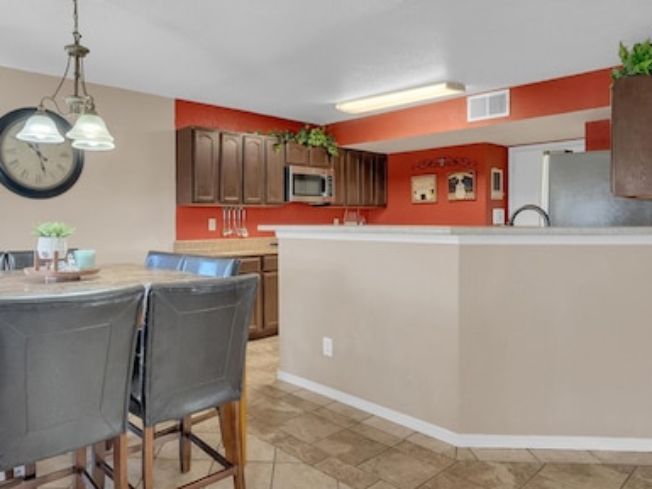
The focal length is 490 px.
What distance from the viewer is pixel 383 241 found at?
117 inches

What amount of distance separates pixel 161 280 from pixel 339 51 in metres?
2.27

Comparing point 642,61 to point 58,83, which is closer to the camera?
point 642,61

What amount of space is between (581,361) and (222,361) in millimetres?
1897

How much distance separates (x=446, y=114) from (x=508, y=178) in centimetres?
154

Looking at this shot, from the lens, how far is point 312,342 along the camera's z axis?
3.43 meters

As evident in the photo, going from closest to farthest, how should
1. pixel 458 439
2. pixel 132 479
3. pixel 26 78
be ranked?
pixel 132 479 < pixel 458 439 < pixel 26 78

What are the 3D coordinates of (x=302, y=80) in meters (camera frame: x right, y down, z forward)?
(-0.23, -1.44, 4.28)

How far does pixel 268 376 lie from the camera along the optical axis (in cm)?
373

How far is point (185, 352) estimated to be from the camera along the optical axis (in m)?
1.72

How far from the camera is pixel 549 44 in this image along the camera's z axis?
3.62 metres

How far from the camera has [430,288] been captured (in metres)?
2.76

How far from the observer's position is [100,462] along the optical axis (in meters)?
1.85

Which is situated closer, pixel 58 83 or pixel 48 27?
pixel 48 27

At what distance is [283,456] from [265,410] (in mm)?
593

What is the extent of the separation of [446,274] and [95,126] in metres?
2.02

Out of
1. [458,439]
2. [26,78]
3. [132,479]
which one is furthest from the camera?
[26,78]

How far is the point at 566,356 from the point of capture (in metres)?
2.70

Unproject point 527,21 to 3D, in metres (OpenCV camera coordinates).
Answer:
(1.23, -1.39, 3.21)

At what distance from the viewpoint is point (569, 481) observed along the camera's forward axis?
7.80 ft

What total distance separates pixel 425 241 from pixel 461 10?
1.42 meters

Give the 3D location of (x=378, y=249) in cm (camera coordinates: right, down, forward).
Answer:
(30, 3, 300)

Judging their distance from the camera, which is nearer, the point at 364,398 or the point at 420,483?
the point at 420,483
